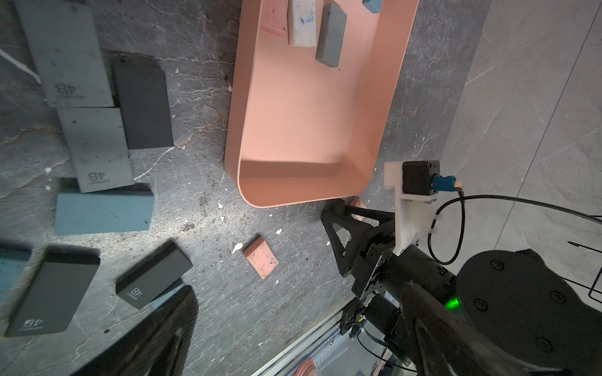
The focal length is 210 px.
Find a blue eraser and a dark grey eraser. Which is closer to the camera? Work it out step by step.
Blue eraser: pixel (113, 210), depth ~ 13.1 cm
Dark grey eraser: pixel (141, 286), depth ~ 15.4 cm
Compare the depths: 13.1 < 15.4
Closer to the camera: blue eraser
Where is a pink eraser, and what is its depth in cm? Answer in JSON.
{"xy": [258, 253], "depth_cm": 22.2}
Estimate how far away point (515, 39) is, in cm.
50.8
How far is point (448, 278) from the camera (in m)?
0.19
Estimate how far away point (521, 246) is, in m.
0.53
